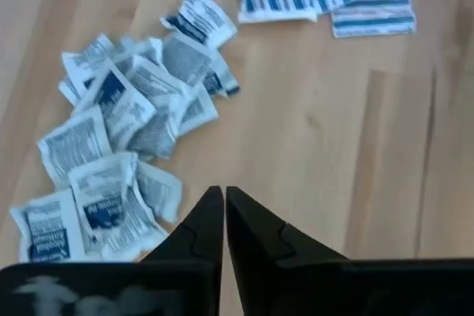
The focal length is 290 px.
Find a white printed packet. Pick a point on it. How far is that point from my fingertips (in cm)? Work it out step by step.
Where the fingertips would meet: pixel (230, 203), depth ≈ 10.9 cm
White printed packet: pixel (46, 220), depth ≈ 18.2 cm
Forward = object depth − fingertip depth = 18.2 − 10.9 = 7.3 cm
Right of the fingertips ≈ -10.8 cm
Down from the fingertips ≈ 2.3 cm
Distance = √(forward² + right² + down²) = √(7.3² + (-10.8)² + 2.3²) = 13.2 cm
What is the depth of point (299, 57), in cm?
21.0
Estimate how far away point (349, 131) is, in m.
0.200
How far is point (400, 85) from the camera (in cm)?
20.4
